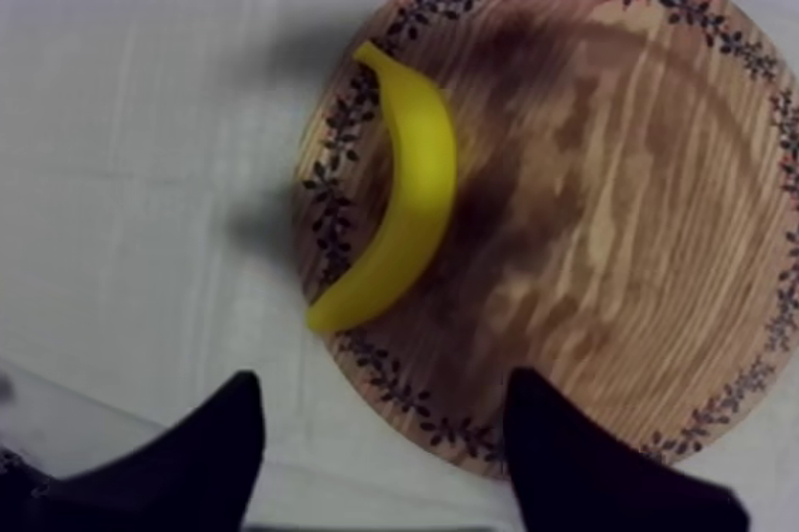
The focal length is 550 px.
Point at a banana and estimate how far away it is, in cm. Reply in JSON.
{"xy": [374, 283], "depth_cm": 27.1}
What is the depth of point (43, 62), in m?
0.327
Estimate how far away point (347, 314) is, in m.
0.277
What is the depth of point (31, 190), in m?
0.346
